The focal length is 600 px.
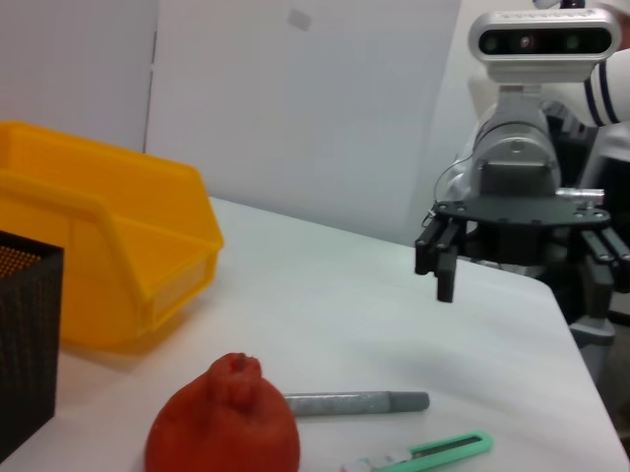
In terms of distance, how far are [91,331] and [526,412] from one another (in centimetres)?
33.3

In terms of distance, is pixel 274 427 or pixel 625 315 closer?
pixel 274 427

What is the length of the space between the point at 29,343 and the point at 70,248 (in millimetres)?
103

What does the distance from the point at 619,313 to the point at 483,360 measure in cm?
271.2

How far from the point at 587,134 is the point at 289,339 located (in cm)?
170.8

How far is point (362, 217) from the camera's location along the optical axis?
0.878 meters

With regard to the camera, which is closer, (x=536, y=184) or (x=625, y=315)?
(x=536, y=184)

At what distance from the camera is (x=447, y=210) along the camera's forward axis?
15.98 inches

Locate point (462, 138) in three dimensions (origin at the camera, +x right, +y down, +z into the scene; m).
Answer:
(0.646, -0.424, 2.530)

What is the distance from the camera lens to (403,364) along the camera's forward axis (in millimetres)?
505

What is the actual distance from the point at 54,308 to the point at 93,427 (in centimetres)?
7.9

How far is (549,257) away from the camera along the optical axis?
382 mm

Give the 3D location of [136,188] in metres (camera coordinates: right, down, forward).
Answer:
(-0.150, -0.044, 0.525)

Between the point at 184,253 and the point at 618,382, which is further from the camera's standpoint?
the point at 618,382

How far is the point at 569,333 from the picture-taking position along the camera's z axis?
0.638m

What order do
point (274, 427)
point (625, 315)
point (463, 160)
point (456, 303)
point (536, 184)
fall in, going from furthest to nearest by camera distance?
point (625, 315) > point (463, 160) > point (456, 303) > point (536, 184) > point (274, 427)

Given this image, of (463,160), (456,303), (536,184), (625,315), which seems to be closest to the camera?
(536,184)

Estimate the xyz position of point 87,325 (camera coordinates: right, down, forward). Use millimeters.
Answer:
(-155, 61, 424)

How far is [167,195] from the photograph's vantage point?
52.0cm

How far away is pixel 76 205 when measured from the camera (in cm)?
39.2

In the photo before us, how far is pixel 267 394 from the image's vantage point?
32.4 centimetres

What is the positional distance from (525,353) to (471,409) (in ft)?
0.462

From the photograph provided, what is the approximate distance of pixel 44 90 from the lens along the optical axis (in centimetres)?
64.7
